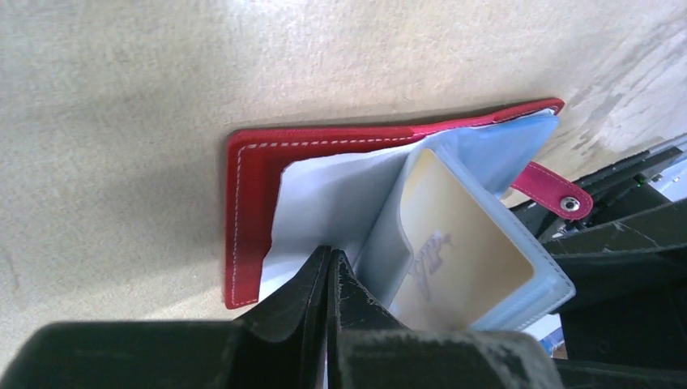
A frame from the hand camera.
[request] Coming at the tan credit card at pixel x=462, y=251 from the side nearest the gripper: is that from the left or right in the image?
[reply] left
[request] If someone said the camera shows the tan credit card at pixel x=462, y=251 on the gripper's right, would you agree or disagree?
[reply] agree
